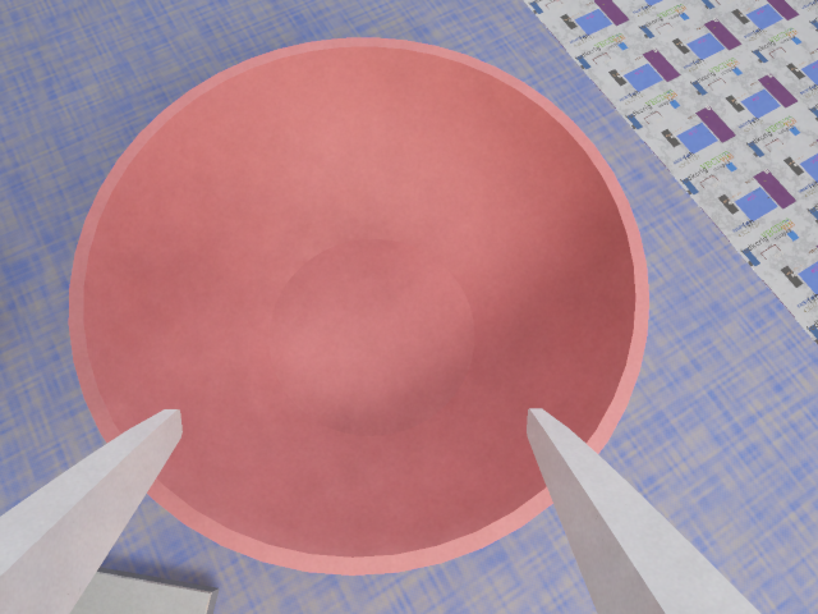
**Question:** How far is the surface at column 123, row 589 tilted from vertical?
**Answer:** approximately 90 degrees

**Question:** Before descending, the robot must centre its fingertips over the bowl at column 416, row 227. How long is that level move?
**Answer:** approximately 5 cm

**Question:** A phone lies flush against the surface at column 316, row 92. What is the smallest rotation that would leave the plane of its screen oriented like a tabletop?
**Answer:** approximately 82 degrees

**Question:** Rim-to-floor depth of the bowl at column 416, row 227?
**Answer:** approximately 7 cm

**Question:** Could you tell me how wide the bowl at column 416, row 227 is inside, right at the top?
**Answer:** approximately 16 cm

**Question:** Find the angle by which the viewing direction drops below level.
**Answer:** approximately 70 degrees

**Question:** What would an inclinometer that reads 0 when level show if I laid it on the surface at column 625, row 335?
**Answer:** approximately 88 degrees

